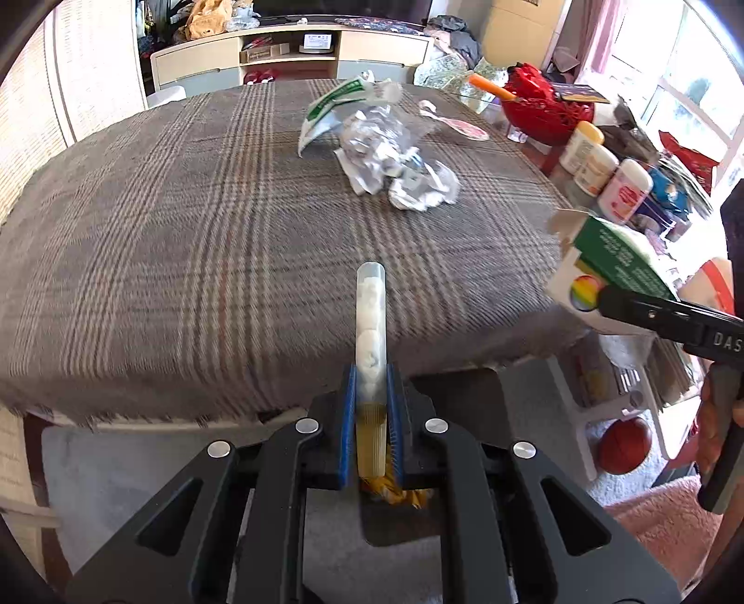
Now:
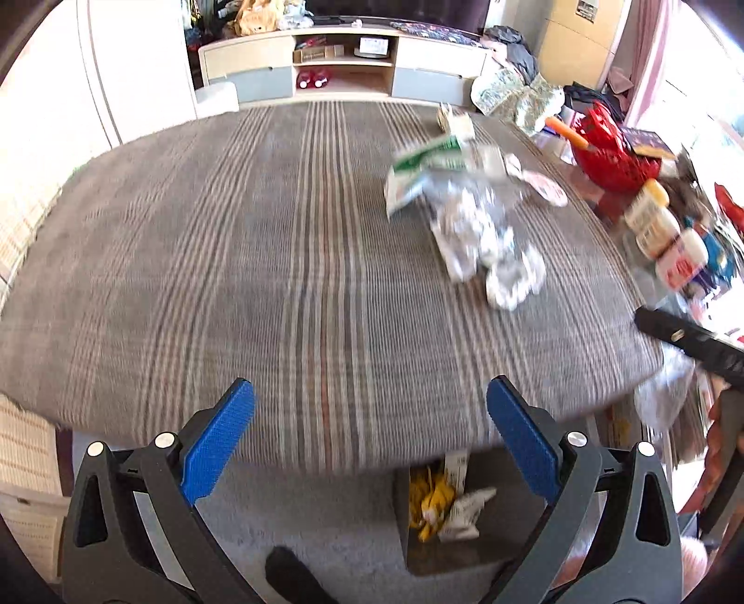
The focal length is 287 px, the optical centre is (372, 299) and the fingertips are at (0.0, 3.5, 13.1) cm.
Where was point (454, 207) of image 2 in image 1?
[350, 125]
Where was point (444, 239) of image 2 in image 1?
[347, 160]
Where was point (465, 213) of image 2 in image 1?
[359, 128]
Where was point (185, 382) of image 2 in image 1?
[106, 306]
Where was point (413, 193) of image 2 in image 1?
[321, 130]
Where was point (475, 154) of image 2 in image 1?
[376, 89]
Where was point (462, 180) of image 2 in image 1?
[361, 108]
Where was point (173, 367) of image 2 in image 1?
[98, 296]
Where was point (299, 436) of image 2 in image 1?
[196, 334]
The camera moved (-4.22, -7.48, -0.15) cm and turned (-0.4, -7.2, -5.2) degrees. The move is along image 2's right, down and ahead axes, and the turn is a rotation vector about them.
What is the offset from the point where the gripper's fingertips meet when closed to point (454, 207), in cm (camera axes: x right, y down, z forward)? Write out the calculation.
Same point in image 1: (350, 125)
Lens distortion: too large to triangulate
Depth ≈ 20.4 cm
Right of the camera ≈ 6.2 cm
Down from the camera ≈ -7.0 cm
Offset = (right, down, depth) − fingertips = (6.2, -7.0, 20.4) − (0.0, 3.5, 13.1) = (6.2, -10.5, 7.3) cm
Between the fingers? no
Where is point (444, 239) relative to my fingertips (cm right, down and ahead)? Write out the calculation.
Same point in image 1: (347, 160)
Lens distortion: too large to triangulate
Depth ≈ 22.8 cm
Right of the camera ≈ 5.9 cm
Down from the camera ≈ -5.0 cm
Offset = (right, down, depth) − fingertips = (5.9, -5.0, 22.8) − (0.0, 3.5, 13.1) = (5.9, -8.5, 9.7) cm
Between the fingers? no
